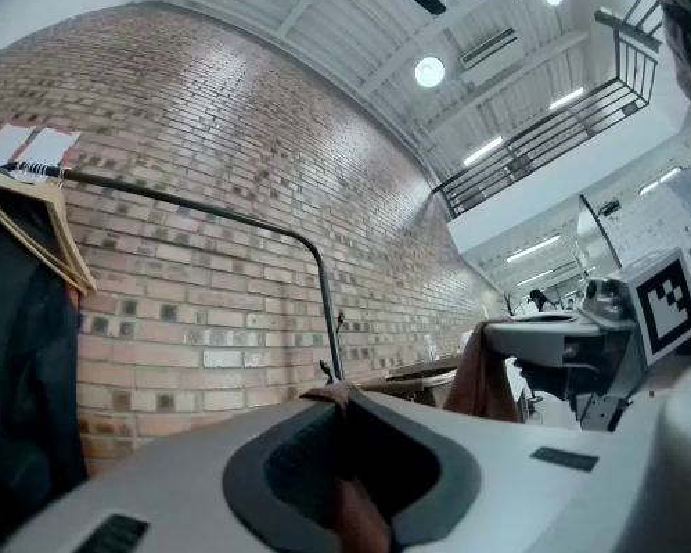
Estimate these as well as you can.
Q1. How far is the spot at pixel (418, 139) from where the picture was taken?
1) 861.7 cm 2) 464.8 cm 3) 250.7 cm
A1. 2

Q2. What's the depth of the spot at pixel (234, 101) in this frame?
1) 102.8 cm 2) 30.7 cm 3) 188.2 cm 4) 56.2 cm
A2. 1

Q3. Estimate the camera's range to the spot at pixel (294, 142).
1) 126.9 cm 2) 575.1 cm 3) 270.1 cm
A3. 1

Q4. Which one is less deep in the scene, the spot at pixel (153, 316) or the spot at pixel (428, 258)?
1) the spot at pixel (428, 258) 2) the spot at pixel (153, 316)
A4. 2

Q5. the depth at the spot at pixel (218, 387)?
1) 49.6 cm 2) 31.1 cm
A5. 1

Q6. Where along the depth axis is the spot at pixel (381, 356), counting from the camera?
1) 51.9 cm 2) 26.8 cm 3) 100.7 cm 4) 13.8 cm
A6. 3

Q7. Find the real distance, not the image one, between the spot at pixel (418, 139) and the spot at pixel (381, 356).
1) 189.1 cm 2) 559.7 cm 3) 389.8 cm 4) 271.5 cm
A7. 2

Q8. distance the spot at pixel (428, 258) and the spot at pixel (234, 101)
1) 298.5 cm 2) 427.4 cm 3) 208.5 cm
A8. 3

